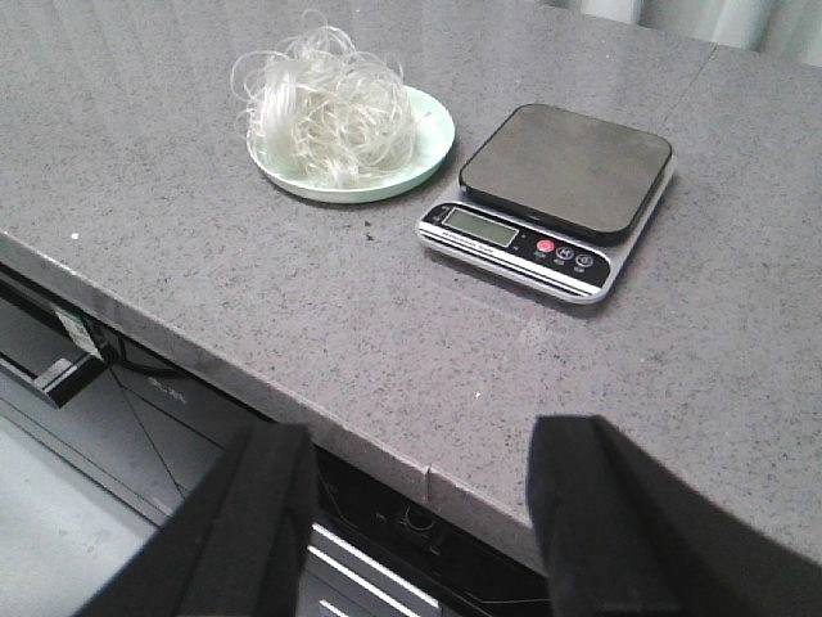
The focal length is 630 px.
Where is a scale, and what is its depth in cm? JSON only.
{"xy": [549, 208], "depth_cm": 46.1}
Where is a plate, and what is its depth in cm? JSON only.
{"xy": [434, 122], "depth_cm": 58.8}
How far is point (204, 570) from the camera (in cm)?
8.6
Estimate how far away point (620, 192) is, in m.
0.47
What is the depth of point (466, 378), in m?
0.40
